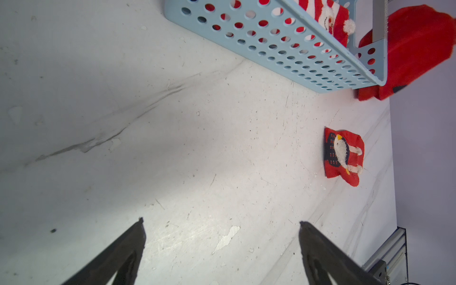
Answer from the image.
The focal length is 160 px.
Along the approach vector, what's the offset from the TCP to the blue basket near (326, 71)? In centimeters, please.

Close to 15.1cm.

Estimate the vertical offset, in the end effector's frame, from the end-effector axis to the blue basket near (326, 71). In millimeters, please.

You'd move 70mm up.

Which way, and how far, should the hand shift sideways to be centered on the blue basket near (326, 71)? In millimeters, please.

My estimate is 127mm to the right.

